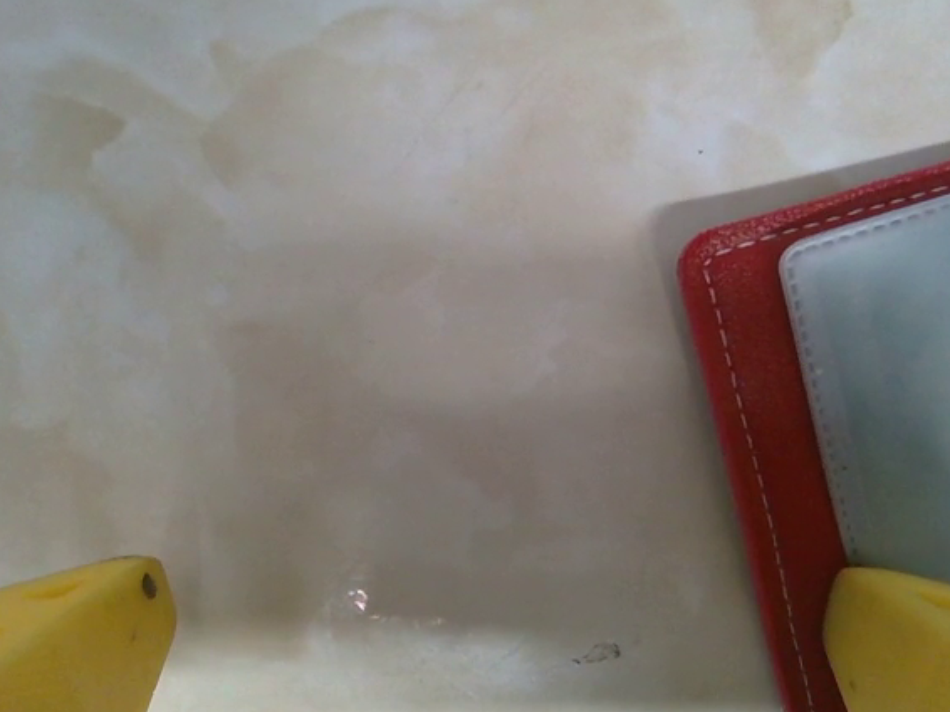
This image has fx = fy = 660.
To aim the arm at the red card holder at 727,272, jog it 3.1 cm right and 4.2 cm up.
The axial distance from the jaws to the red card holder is 1.7 cm.
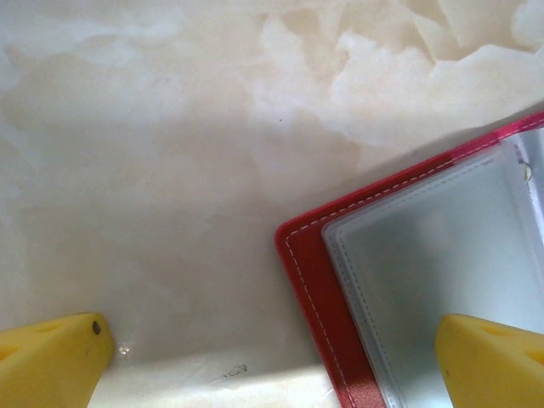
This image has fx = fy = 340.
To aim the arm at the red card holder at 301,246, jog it 0.9 cm right and 1.9 cm up.
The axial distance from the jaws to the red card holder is 1.3 cm.
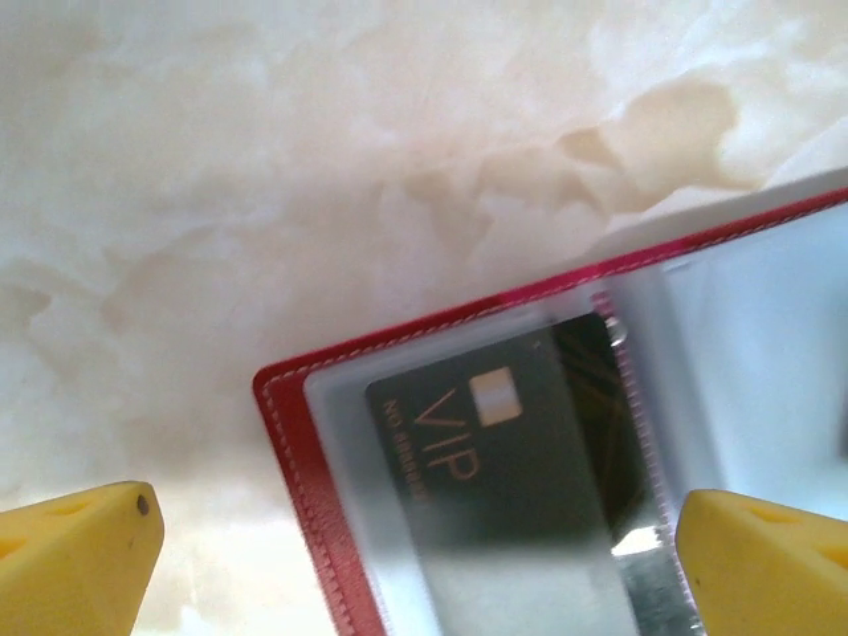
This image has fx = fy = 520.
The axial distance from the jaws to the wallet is 2.2 cm.
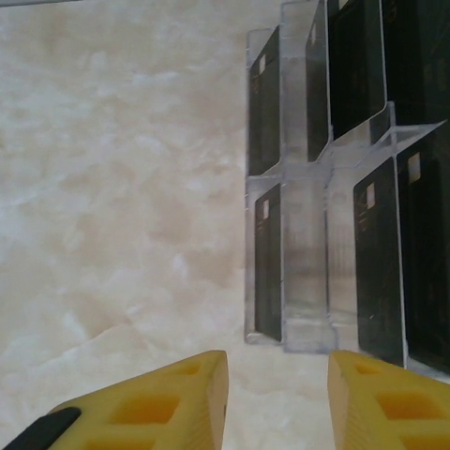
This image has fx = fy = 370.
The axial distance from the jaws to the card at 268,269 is 11.4 cm.
